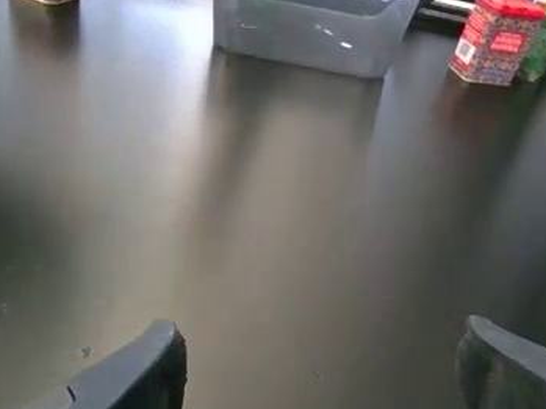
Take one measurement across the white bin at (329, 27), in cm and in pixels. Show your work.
Physical size ≈ 20.7 cm
Edge pixels: (215, 24), (407, 24)
Apparent size = 407 - 215 = 192 px
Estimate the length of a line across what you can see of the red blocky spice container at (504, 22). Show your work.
Physical size ≈ 8.0 cm
Edge pixels: (466, 26), (524, 52)
Apparent size = √((524 - 466)² + (52 - 26)²) = 64 px
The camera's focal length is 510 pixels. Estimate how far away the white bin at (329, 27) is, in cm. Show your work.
Depth = focal length × physical size / apparent size = 510 × 20.7 / 192 = 55.0 cm
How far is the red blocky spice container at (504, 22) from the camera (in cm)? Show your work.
Depth = focal length × physical size / apparent size = 510 × 8.0 / 64 = 63.8 cm
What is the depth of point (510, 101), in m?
0.629
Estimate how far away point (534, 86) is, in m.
0.684
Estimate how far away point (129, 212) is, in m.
0.347
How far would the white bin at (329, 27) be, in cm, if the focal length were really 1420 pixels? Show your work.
Depth = focal length × physical size / apparent size = 1420 × 20.7 / 192 = 153.1 cm
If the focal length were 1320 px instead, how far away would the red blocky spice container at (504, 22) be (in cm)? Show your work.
Depth = focal length × physical size / apparent size = 1320 × 8.0 / 64 = 165.0 cm
